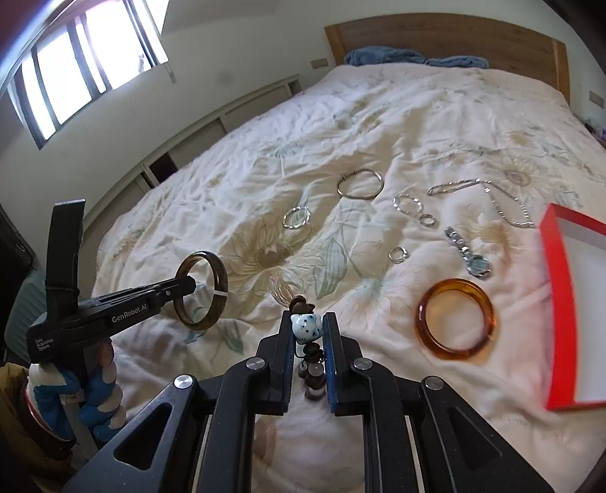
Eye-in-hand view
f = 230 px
more remote of the surface at column 325, row 127 and the surface at column 217, row 87: surface at column 217, row 87
direct distance the surface at column 141, row 403–the surface at column 348, row 79 (cm): 154.9
true distance the surface at column 277, row 134 to the surface at column 325, row 419 (cm): 72.4
